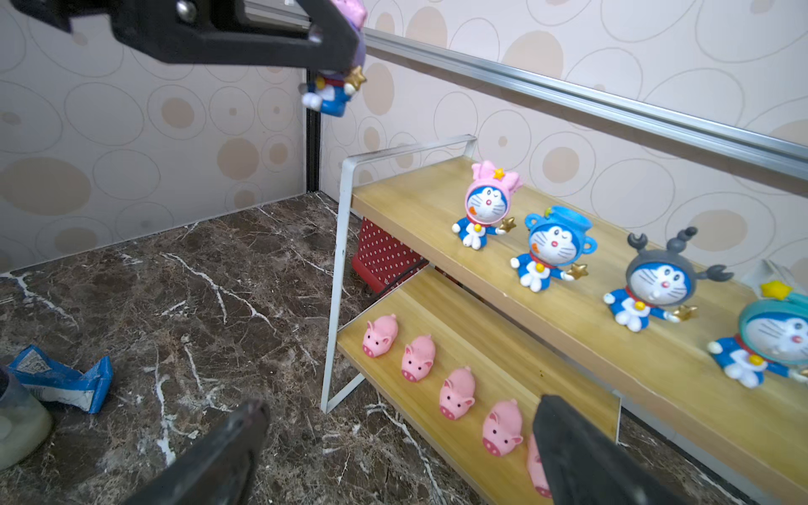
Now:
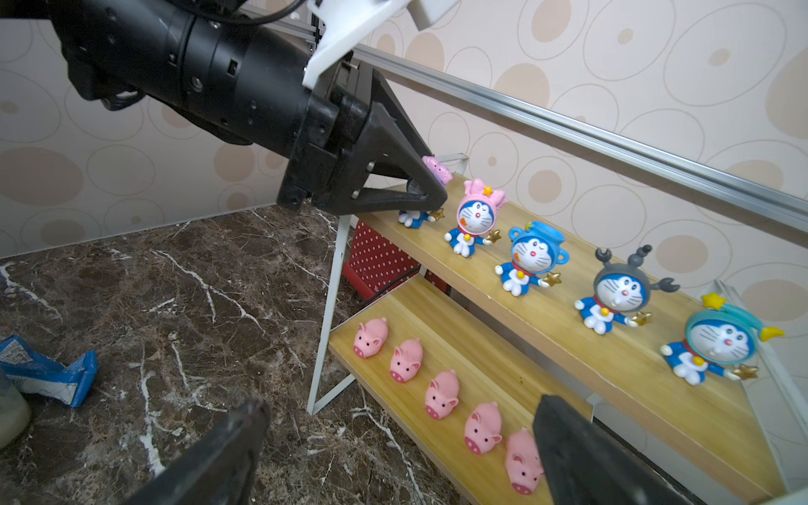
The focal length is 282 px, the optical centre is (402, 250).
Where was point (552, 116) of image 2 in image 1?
[568, 87]
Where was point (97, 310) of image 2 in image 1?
[111, 316]
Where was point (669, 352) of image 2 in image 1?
[719, 350]
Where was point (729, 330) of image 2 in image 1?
[797, 324]
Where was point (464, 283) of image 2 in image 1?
[475, 279]
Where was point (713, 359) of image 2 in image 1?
[776, 358]
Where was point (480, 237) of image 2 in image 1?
[492, 227]
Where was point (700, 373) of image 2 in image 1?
[757, 373]
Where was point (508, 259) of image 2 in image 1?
[525, 250]
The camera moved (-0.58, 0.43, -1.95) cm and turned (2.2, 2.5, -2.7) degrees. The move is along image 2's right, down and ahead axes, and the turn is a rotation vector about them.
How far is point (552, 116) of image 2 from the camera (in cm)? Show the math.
Same point in image 1: (568, 87)
Lens distortion: small, but non-square pixels can throw off triangulation
Depth ≈ 45.9 cm
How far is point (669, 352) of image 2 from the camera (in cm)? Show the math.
Same point in image 1: (719, 350)
Lens distortion: small
Corrected for the turn = (719, 350) rotated by (-2.2, -2.5, 2.7) degrees = (692, 372)
Parallax in x = 692 - 669 = 23 px
Pixels from centre = 692 - 402 = 290 px
Depth = (focal length × move right - pixels from centre × move ahead) / parallax = (282 × (-0.58) - 290 × (-1.95)) / 23 = (-163.56 - (-565.5)) / 23 = 401.94 / 23 = 17.5 cm
